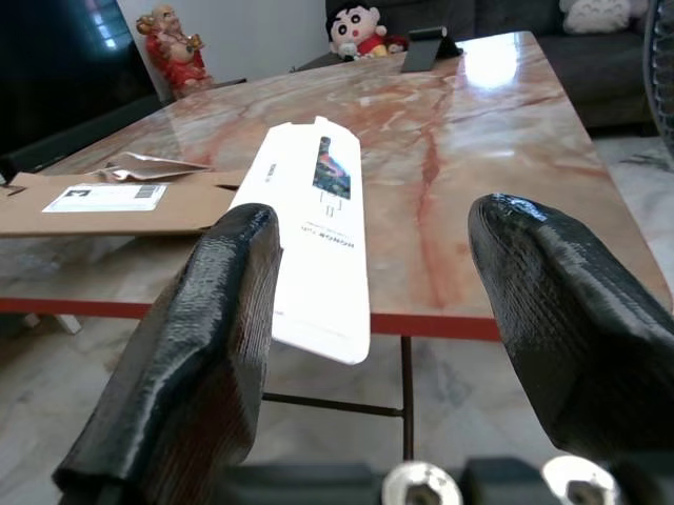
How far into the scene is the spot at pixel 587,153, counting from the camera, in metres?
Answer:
The depth is 0.347 metres.
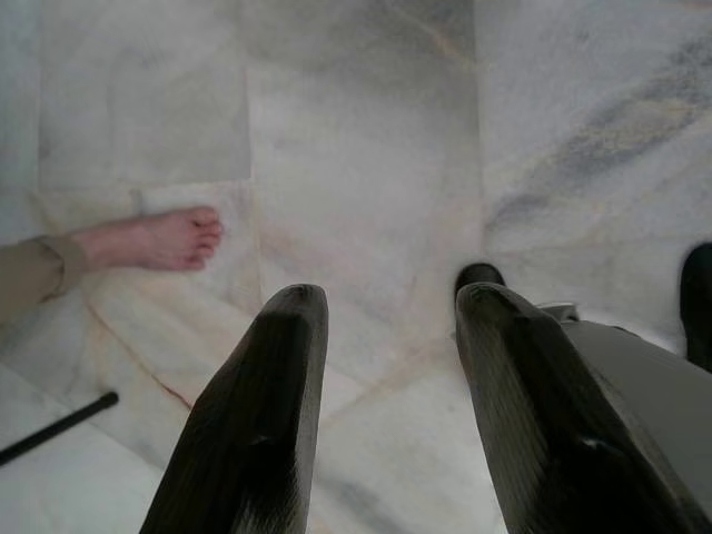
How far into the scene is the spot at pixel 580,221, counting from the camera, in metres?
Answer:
The depth is 0.598 metres.
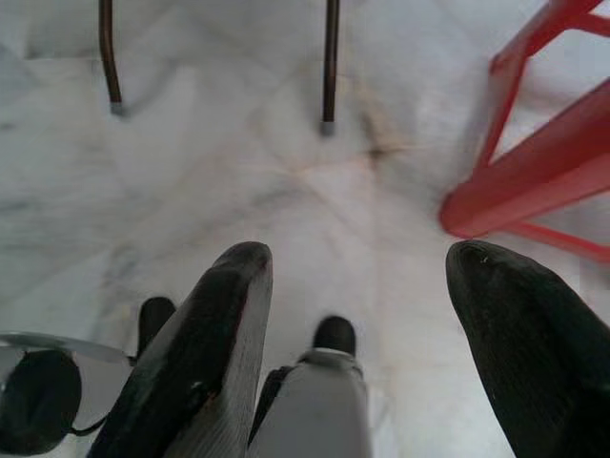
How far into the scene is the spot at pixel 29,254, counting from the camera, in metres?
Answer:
The depth is 0.765 metres.
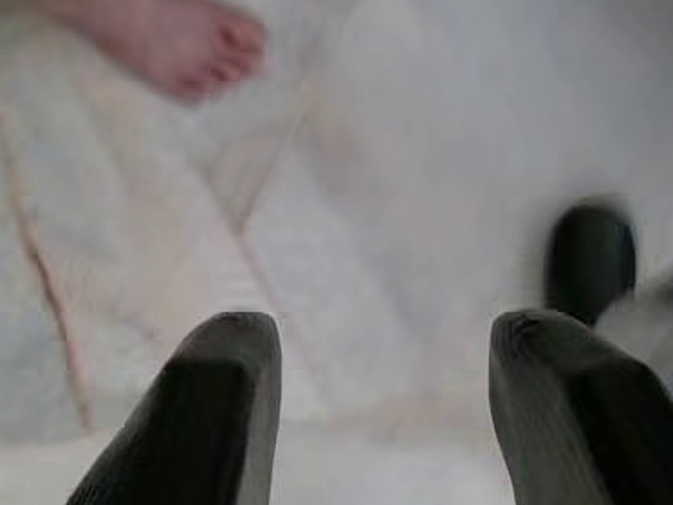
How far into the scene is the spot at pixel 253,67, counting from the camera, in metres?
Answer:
The depth is 0.680 metres.
